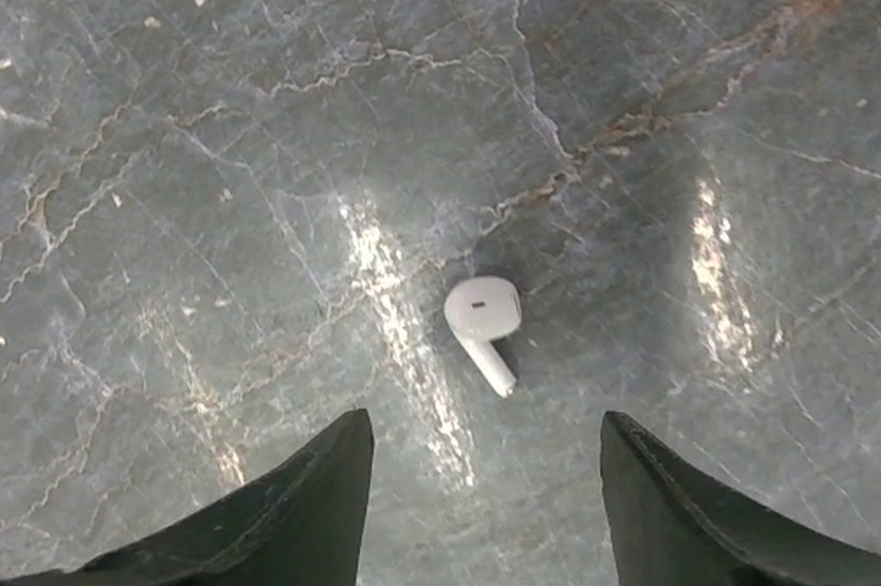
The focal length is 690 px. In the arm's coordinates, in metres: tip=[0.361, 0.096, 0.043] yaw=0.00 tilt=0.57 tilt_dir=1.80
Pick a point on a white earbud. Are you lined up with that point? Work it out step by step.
White earbud: at (483, 318)
Spot straight below the gripper: (502, 383)
Error right in the picture ≈ -0.003 m
Error up in the picture ≈ 0.019 m
Picture right, in the arm's axes = (cos(yaw), sin(yaw)) = (cos(0.00), sin(0.00)) = (1.000, 0.000)
Picture up, in the arm's axes = (-sin(yaw), cos(yaw)) = (0.000, 1.000)
Move = error right × picture right + error up × picture up = -0.003 × (1.000, 0.000) + 0.019 × (0.000, 1.000) = (-0.003, 0.019) m
Target = tip + move = (0.361, 0.096) + (-0.003, 0.019) = (0.358, 0.115) m
Distance to move = √((-0.003)² + 0.019²) = 0.019 m
Lined up (within 0.02 m)? 0.019 < 0.02, so yes
